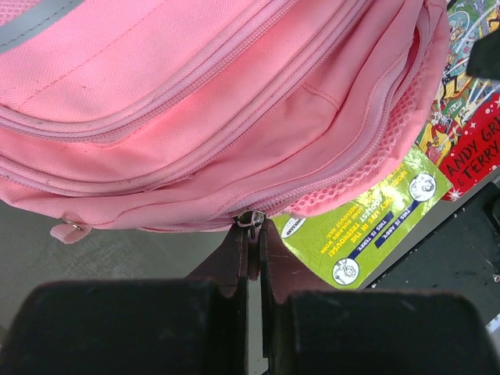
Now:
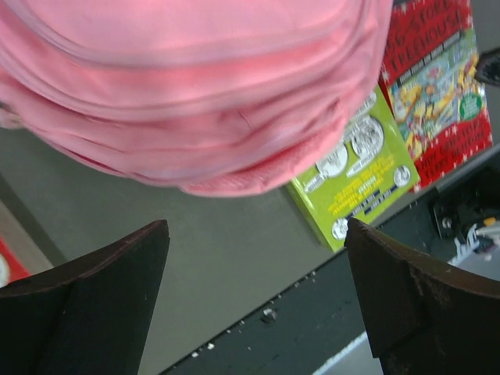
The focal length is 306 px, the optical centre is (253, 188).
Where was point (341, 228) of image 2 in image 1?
[347, 270]
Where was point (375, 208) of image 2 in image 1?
[390, 235]
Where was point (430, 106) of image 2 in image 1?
[450, 83]
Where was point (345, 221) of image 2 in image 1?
[351, 261]
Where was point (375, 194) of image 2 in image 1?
[387, 219]
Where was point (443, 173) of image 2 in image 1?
[494, 165]
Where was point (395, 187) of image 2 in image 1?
[416, 203]
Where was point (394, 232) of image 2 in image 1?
[436, 253]
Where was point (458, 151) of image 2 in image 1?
out of view
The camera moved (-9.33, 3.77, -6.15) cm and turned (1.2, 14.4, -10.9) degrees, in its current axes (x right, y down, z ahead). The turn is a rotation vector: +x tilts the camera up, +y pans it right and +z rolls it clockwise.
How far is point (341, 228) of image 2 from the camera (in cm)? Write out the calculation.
Same point in image 1: (347, 270)
Lens distortion: small
Corrected for the turn = (347, 270) rotated by (-1.2, -14.4, 10.9) degrees = (251, 282)
Disparity in x = 251 − 341 = -90 px
Pixels from centre = 251 − 253 = -2 px
Depth = (focal length × move right − pixels from centre × move ahead) / disparity = (306 × (-9.33) − (-2) × (-6.15)) / (-90) = (-2854.98 − 12.3) / (-90) = -2867.28 / (-90) = 31.9 cm
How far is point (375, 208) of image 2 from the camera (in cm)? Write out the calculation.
Same point in image 1: (390, 235)
Lens distortion: small
Corrected for the turn = (390, 235) rotated by (-1.2, -14.4, 10.9) degrees = (295, 254)
Disparity in x = 295 − 375 = -80 px
Pixels from centre = 295 − 253 = 42 px
Depth = (focal length × move right − pixels from centre × move ahead) / disparity = (306 × (-9.33) − 42 × (-6.15)) / (-80) = (-2854.98 − (-258.3)) / (-80) = -2596.68 / (-80) = 32.5 cm
